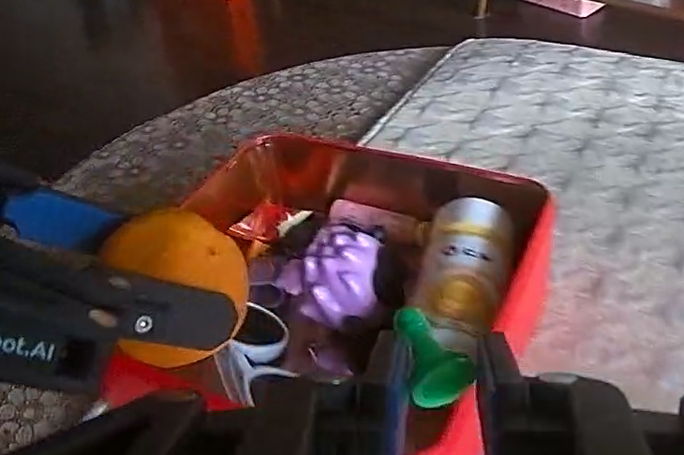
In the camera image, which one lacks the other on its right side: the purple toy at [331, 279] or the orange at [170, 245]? the purple toy
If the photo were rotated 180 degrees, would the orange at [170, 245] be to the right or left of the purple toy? right
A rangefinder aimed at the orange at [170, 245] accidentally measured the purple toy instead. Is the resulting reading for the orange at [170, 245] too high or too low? too high
